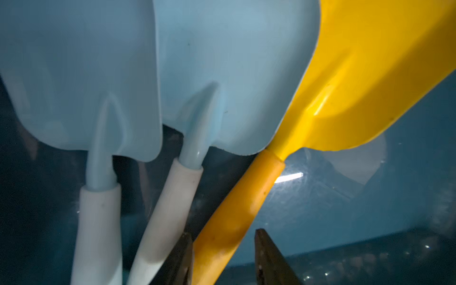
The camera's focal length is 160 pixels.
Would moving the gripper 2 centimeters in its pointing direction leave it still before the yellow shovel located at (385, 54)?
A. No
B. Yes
B.
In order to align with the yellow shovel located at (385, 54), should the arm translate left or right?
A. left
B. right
B.
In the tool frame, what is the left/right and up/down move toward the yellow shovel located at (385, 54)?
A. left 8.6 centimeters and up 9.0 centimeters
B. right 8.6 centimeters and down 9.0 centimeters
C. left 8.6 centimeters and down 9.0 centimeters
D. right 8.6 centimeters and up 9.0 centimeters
D.
